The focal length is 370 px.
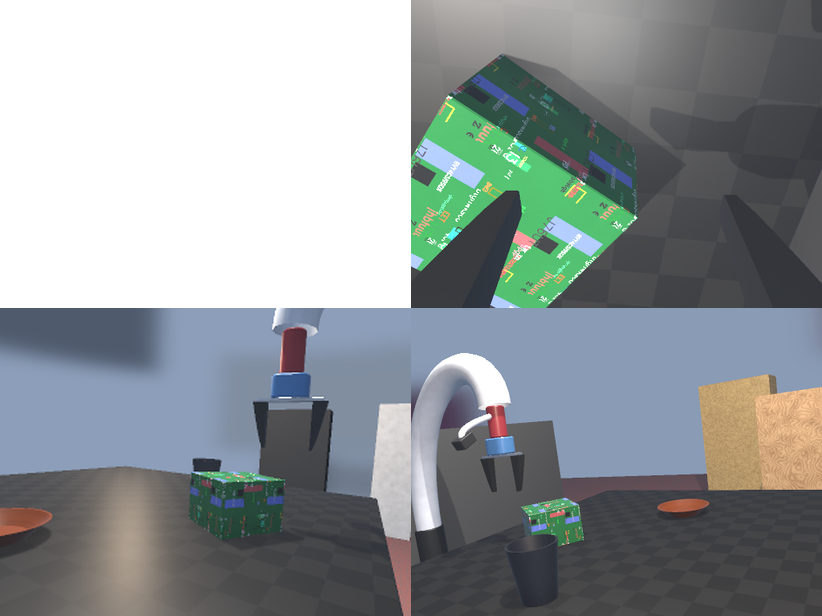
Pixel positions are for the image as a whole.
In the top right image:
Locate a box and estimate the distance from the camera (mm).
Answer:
[527, 157], 199 mm

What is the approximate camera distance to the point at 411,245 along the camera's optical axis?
23.1 cm

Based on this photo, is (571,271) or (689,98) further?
(689,98)

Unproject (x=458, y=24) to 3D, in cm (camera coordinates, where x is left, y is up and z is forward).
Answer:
(10.8, 8.9, 25.4)

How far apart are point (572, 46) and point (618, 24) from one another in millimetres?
36

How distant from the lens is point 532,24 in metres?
0.253

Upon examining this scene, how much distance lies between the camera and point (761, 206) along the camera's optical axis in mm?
320

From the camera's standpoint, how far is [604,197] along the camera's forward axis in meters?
0.210

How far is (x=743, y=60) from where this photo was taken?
0.260 metres

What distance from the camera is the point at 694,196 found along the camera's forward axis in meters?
0.316

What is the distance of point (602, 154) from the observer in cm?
24.8

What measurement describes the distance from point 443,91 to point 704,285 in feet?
0.967

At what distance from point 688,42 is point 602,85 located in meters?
0.069

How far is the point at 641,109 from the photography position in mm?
280

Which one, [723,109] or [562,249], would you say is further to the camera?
[723,109]

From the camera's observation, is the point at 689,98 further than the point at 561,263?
Yes

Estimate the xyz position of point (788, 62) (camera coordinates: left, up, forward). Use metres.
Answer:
(-0.123, 0.065, 0.260)

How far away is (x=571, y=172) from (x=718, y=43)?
139mm
